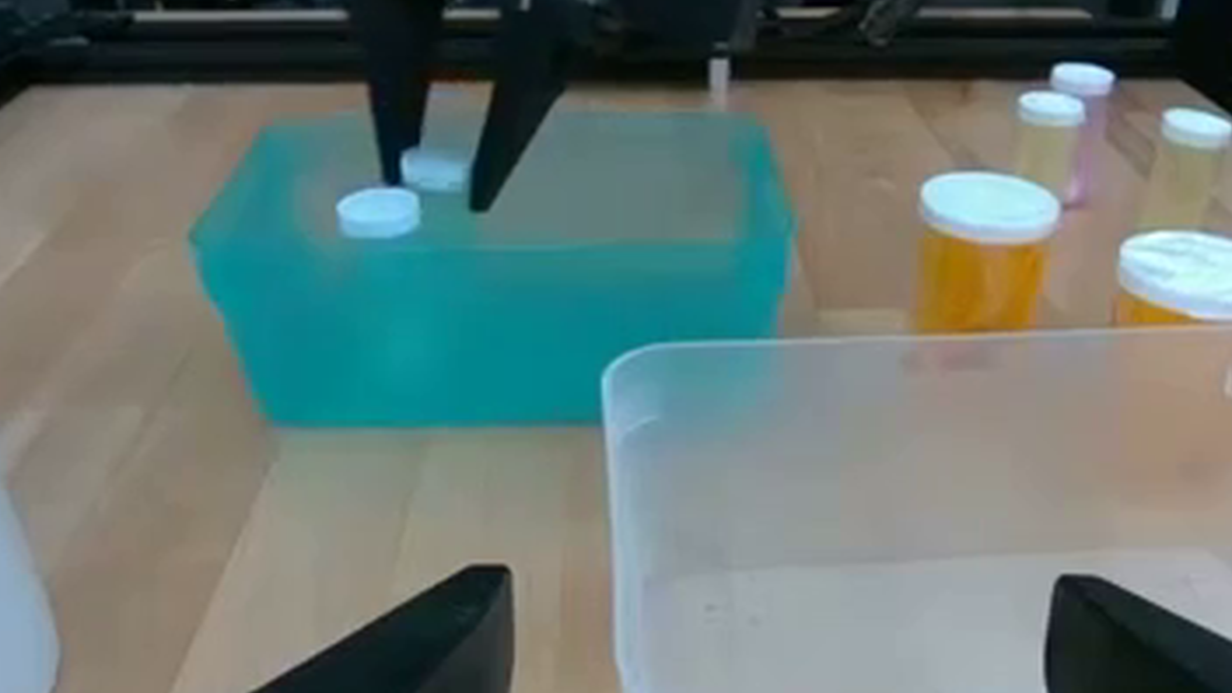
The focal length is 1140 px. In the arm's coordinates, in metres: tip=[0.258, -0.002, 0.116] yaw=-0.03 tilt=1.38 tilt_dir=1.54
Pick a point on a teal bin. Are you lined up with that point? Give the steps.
Teal bin: pixel (442, 327)
Spot straight below the gripper: below the image
Offset right in the image: about -0.085 m
Offset up in the image: about 0.244 m
Image right, in the arm's axes = (cos(yaw), sin(yaw)) = (cos(-0.03), sin(-0.03)) = (1.000, -0.030)
Image up, in the arm's axes = (-sin(yaw), cos(yaw)) = (0.030, 1.000)
Move = offset right * image right + offset up * image up = -0.085 * (1.000, -0.030) + 0.244 * (0.030, 1.000) = (-0.078, 0.247) m
New position = tip + move = (0.258, -0.002) + (-0.078, 0.247) = (0.180, 0.245) m
Length of the move = sqrt((-0.078)^2 + 0.247^2) = 0.259 m
Lined up (within 0.02 m)? 0.259 >= 0.02, so no
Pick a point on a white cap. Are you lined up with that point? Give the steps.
White cap: pixel (978, 208)
Spot straight below the gripper: below the image
Offset right in the image: about 0.090 m
Offset up in the image: about 0.279 m
Image right, in the arm's axes = (cos(yaw), sin(yaw)) = (cos(-0.03), sin(-0.03)) = (1.000, -0.030)
Image up, in the arm's axes = (-sin(yaw), cos(yaw)) = (0.030, 1.000)
Move = offset right * image right + offset up * image up = 0.090 * (1.000, -0.030) + 0.279 * (0.030, 1.000) = (0.098, 0.276) m
New position = tip + move = (0.258, -0.002) + (0.098, 0.276) = (0.356, 0.274) m
Length of the move = sqrt(0.098^2 + 0.276^2) = 0.293 m
Lined up (within 0.02 m)? 0.293 >= 0.02, so no
